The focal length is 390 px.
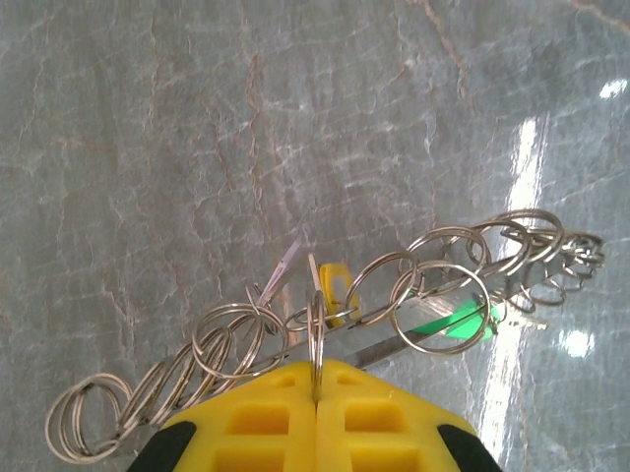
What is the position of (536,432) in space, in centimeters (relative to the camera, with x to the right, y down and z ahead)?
(11.0, 9.4, 18.5)

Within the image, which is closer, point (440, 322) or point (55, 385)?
point (440, 322)

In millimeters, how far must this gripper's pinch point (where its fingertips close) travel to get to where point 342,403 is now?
24

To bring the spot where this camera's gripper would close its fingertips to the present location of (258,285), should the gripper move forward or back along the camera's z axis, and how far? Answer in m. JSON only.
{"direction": "forward", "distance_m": 0.108}

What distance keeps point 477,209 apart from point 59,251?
225 millimetres

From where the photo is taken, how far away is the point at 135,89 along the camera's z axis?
213 millimetres

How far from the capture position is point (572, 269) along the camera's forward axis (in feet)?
0.610

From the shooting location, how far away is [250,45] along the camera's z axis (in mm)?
208

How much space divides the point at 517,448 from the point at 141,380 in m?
0.193

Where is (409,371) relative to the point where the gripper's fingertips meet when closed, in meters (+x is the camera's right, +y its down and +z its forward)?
(0.049, 0.032, 0.099)

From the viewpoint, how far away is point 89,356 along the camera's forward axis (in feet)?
0.686

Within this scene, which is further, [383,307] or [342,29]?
[342,29]

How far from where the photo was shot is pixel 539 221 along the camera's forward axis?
0.190 m

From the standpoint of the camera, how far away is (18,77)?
221 mm

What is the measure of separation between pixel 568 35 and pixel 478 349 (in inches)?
6.40

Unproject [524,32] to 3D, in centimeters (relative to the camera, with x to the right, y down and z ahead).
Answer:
(10.8, -10.3, 19.4)

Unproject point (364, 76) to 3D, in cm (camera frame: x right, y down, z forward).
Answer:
(2.8, -8.4, 20.1)

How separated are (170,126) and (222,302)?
10.0 cm

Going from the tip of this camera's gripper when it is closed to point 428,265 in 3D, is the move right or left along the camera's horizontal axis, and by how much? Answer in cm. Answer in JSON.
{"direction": "right", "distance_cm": 5.3}

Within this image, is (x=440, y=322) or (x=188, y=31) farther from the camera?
(x=188, y=31)

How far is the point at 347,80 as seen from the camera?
0.202 meters

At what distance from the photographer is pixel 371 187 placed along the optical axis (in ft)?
0.650

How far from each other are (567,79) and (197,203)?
198 millimetres

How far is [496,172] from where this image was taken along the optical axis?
0.631ft

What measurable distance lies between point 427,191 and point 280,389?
0.146 m
